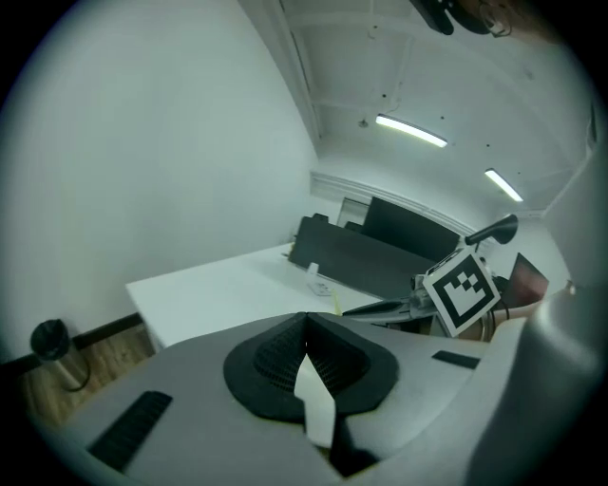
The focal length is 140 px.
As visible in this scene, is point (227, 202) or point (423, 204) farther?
point (423, 204)

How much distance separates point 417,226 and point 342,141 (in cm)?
344.1

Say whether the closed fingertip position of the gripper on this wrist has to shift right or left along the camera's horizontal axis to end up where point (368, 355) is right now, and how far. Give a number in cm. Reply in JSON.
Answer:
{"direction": "right", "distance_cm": 2.0}

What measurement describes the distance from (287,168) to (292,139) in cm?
47.3

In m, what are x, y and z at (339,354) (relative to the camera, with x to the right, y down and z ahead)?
(0.020, 0.064, 0.068)

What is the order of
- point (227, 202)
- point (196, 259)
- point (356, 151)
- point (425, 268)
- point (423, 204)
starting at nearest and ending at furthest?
point (425, 268), point (196, 259), point (227, 202), point (423, 204), point (356, 151)

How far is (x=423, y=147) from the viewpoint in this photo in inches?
87.60

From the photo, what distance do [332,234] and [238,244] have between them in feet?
4.377

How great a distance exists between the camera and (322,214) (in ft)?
12.040

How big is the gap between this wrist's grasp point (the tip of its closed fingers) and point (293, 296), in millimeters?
353

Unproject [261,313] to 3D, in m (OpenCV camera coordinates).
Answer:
(-0.105, 0.176, 0.319)

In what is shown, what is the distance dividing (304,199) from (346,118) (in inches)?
82.28

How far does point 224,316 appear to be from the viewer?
0.267m

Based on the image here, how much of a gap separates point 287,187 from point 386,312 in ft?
7.899

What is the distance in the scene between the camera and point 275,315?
1.081ft

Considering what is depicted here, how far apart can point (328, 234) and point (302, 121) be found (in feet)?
8.301

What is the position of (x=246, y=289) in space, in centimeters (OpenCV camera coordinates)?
(-17.3, 14.1, 39.5)

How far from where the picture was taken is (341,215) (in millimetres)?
3575

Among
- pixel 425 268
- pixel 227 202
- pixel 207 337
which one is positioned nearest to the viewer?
pixel 207 337

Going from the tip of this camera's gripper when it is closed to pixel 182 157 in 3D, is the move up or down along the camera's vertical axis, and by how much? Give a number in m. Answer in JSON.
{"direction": "up", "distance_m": 0.624}

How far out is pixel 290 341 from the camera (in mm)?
82

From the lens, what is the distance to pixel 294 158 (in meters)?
2.205

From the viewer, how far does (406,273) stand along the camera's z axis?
1.814 feet

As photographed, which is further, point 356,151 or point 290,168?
point 356,151

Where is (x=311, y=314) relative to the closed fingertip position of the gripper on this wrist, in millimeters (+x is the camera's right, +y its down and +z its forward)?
(-3, 2, -9)

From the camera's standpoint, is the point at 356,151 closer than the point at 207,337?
No

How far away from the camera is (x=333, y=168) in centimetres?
323.3
